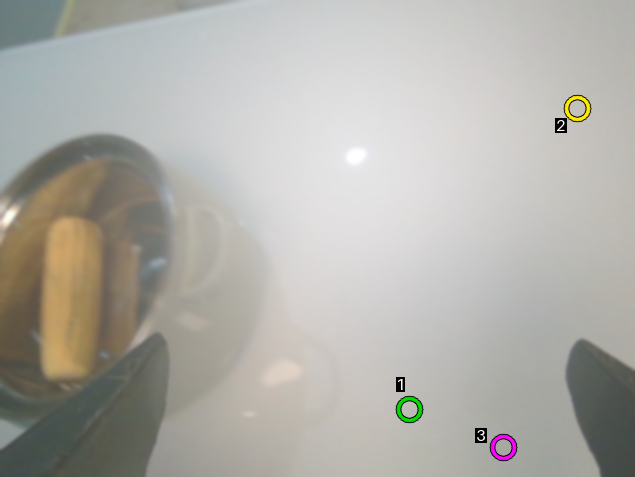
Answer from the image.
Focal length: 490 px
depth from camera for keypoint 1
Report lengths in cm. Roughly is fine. 38 centimetres
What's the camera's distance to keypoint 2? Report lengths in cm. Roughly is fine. 44 centimetres
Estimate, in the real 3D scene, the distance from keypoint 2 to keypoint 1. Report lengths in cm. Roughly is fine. 31 centimetres
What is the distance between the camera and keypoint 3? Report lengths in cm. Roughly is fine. 35 centimetres
